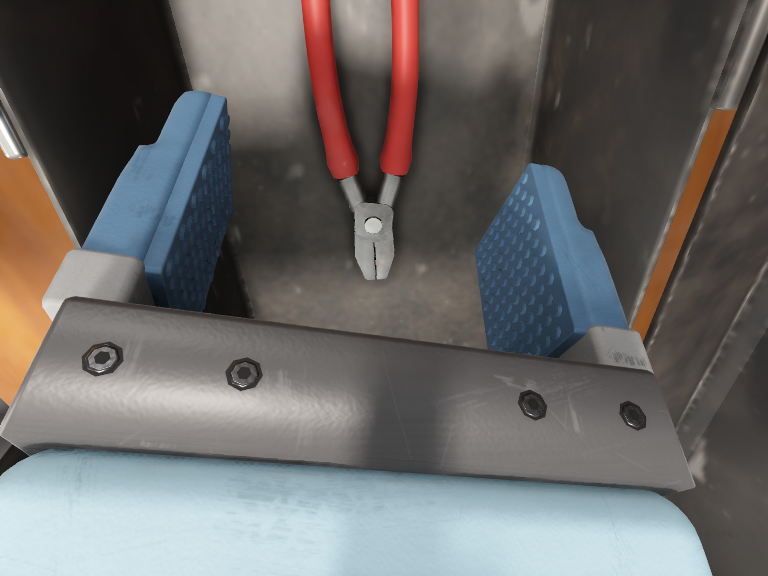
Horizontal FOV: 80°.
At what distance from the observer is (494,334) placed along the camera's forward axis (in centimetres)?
12.6

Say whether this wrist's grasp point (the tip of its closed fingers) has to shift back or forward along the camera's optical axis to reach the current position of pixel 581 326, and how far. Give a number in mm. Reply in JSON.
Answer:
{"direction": "back", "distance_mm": 37}

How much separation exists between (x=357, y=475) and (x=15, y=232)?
319mm

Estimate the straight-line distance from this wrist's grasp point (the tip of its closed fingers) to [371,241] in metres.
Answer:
0.151

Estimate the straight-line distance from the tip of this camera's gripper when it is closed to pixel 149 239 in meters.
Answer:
0.066

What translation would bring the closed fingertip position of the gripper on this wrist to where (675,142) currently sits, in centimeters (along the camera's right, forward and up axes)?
(10.1, 2.4, 2.0)

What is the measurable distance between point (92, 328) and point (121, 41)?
0.169 m

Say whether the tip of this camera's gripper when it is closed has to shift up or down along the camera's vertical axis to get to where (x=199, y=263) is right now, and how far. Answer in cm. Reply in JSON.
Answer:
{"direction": "down", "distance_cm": 2.3}

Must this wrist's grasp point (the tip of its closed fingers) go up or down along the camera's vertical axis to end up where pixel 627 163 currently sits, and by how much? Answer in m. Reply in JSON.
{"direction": "up", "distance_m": 0.020}

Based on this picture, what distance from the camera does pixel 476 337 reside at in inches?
13.81

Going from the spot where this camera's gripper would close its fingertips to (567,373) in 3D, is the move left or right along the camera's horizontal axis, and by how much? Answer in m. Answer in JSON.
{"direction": "right", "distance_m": 0.034}

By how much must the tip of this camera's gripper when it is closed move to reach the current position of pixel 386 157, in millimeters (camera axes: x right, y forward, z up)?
(5, 120, 43)

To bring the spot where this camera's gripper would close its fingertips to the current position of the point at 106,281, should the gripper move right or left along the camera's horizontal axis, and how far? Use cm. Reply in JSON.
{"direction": "left", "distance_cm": 4.0}

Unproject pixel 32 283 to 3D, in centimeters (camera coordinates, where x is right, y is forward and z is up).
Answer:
(-23.4, 30.1, 0.3)

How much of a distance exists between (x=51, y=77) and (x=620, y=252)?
213 mm

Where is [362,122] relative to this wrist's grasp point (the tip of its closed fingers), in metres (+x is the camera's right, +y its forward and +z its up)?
(-0.008, 0.122, 0.062)

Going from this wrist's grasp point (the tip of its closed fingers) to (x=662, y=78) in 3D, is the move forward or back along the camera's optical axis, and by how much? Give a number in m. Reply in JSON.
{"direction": "forward", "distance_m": 0.027}

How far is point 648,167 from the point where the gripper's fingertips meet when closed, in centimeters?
10.8

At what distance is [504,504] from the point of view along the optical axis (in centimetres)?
6.0

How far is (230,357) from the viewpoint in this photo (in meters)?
0.063
